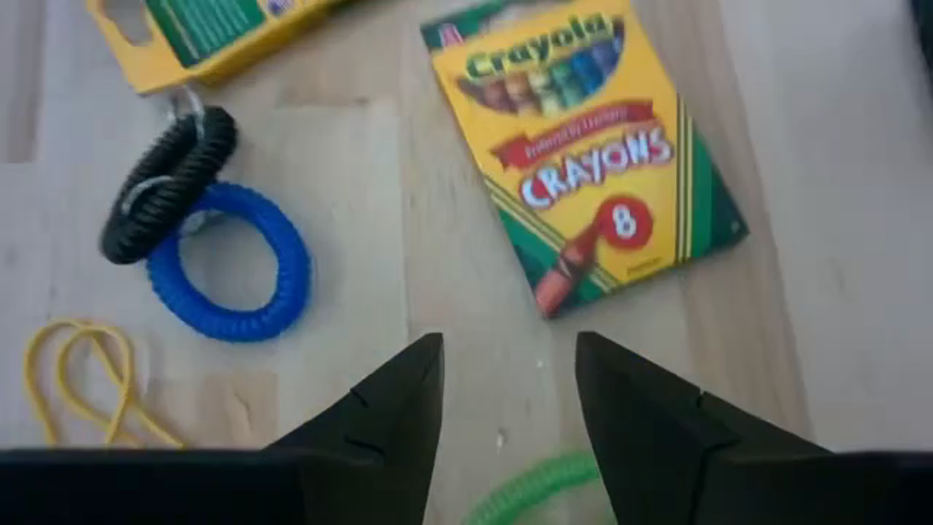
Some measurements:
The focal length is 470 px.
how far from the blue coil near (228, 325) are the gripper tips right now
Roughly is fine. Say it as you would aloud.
Nine centimetres
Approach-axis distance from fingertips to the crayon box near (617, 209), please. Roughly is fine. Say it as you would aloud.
Five centimetres
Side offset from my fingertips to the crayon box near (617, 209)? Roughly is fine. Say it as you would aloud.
Right by four centimetres
